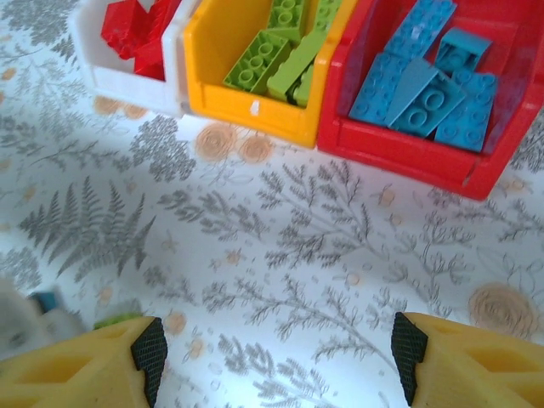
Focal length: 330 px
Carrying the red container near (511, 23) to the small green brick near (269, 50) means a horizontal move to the left in the frame.
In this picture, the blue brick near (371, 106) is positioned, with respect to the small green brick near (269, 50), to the right.
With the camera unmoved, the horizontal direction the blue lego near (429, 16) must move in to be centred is left.
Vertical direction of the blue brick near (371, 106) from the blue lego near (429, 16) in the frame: down
